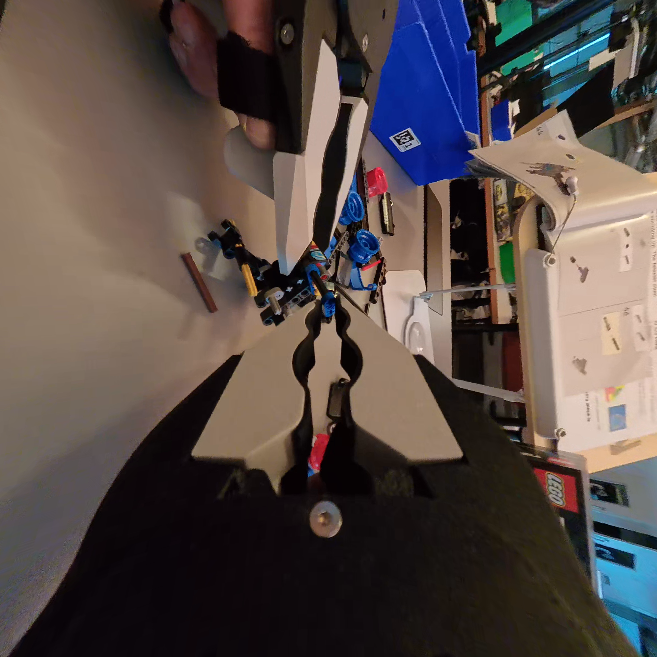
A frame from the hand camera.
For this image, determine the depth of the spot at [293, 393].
8.0 centimeters

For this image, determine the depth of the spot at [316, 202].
14.7 centimeters

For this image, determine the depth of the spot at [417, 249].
50.0 centimeters

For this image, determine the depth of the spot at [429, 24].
41.5 centimeters

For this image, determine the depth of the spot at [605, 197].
28.8 centimeters

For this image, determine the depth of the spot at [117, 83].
14.8 centimeters

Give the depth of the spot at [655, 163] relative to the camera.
497.9 centimeters

